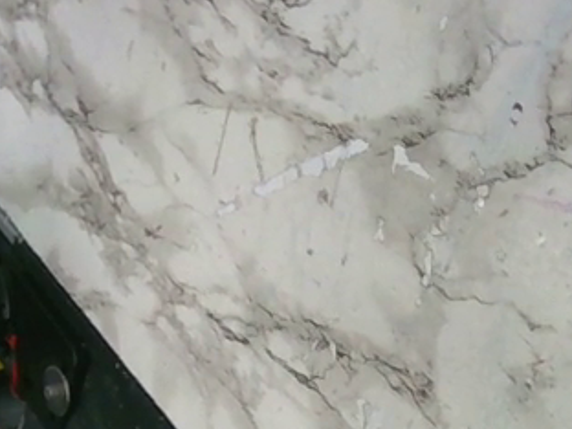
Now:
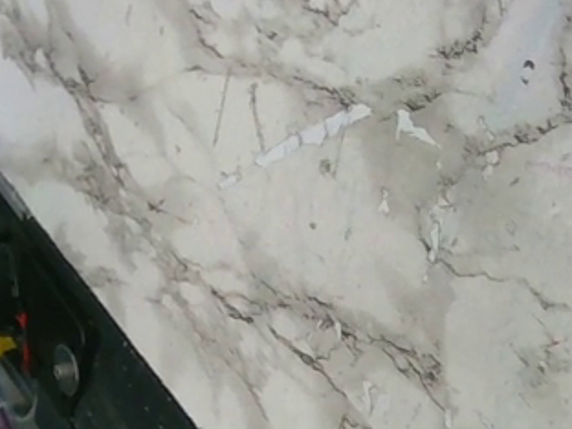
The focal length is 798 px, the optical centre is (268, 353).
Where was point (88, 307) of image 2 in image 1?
[80, 329]
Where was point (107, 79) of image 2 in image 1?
[106, 110]
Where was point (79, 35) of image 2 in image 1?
[79, 68]
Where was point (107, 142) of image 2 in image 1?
[104, 170]
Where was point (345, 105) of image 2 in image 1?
[343, 140]
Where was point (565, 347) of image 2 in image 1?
[550, 365]
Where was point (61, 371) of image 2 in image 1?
[51, 391]
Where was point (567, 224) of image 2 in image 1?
[552, 252]
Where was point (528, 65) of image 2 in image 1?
[517, 107]
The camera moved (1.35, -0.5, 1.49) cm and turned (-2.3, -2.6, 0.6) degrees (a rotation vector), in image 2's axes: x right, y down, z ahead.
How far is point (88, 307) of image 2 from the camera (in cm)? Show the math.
Match in image 1: (80, 329)
Lens distortion: small
Corrected for the turn = (80, 329) rotated by (2.3, 2.6, -0.6) degrees = (117, 299)
Disparity in x = 117 - 88 = 29 px
Pixels from centre = 117 - 268 = -151 px
Depth = (focal length * move right - pixels from centre * move ahead) / disparity = (798 * 1.35 - (-151) * 1.49) / 29 = (1077.3 - (-224.99)) / 29 = 1302.29 / 29 = 44.9 cm
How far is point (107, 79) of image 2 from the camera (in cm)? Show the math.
Match in image 1: (106, 110)
Lens distortion: small
Corrected for the turn = (106, 110) rotated by (2.3, 2.6, -0.6) degrees = (139, 78)
Disparity in x = 139 - 107 = 32 px
Pixels from centre = 139 - 268 = -129 px
Depth = (focal length * move right - pixels from centre * move ahead) / disparity = (798 * 1.35 - (-129) * 1.49) / 32 = (1077.3 - (-192.21)) / 32 = 1269.51 / 32 = 39.7 cm
